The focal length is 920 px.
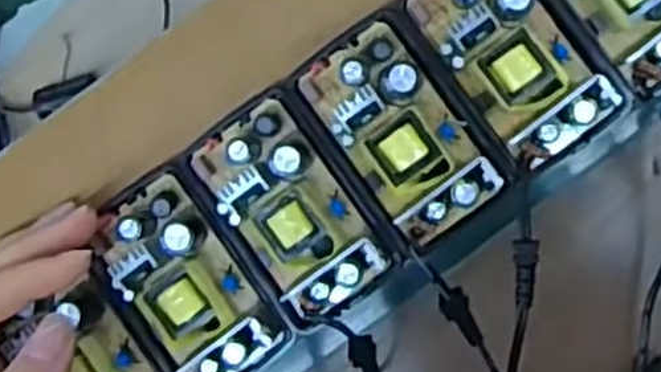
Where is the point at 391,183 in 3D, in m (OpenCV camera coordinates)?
(0.022, -0.001, 0.323)

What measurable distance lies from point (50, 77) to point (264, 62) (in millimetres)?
104

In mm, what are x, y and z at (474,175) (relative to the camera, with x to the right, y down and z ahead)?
(49, -4, 313)

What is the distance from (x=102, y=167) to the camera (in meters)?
0.356

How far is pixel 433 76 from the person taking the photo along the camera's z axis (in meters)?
0.329

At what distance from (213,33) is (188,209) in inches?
2.66

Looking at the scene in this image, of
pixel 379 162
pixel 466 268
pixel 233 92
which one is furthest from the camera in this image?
pixel 466 268

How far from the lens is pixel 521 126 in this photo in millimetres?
322

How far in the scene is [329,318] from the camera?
336 millimetres

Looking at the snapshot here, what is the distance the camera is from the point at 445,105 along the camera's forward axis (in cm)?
33.1

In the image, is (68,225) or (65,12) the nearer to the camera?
(68,225)

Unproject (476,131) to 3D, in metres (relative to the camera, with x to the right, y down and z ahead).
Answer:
(0.053, -0.020, 0.328)

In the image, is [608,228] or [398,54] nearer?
[398,54]

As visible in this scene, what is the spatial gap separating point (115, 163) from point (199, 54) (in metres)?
0.053

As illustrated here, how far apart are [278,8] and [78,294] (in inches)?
5.11

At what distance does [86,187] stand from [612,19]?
0.206 m

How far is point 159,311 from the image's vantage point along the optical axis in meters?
0.336

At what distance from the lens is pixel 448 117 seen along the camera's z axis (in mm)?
330

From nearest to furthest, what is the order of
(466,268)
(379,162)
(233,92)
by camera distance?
(379,162) → (233,92) → (466,268)

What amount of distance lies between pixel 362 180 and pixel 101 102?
10.4cm

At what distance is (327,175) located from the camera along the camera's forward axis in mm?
340

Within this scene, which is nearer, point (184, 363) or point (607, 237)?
point (184, 363)

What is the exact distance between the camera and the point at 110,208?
0.344m
